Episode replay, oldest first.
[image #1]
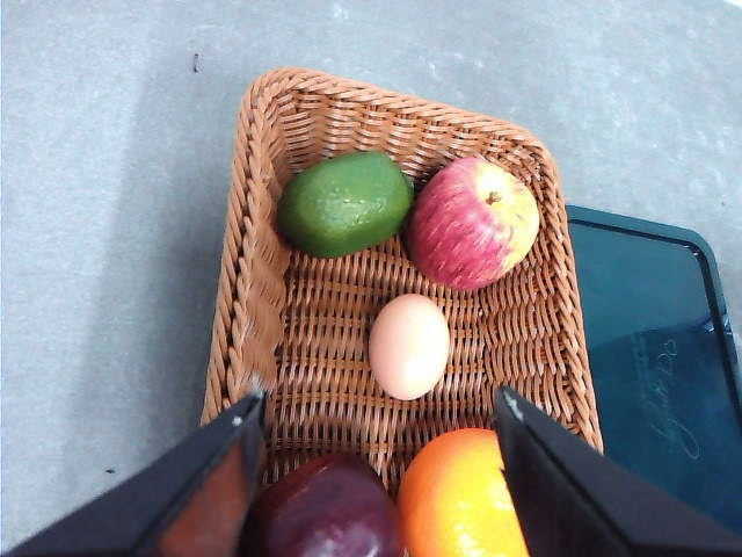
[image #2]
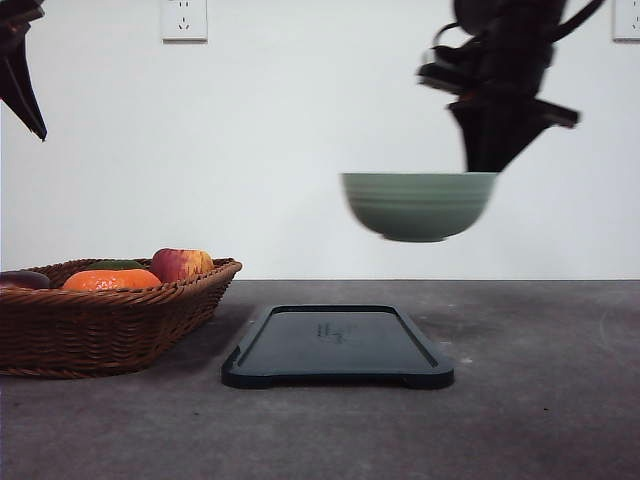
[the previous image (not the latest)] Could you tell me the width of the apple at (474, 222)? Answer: 6.9cm
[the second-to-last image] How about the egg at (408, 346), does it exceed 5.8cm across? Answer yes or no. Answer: No
